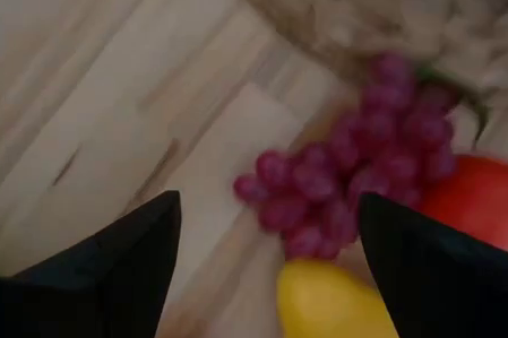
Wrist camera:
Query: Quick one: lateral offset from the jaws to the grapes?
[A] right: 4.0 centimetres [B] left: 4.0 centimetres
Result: [A]
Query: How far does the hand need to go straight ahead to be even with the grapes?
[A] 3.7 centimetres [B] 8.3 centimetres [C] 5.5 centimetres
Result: [C]
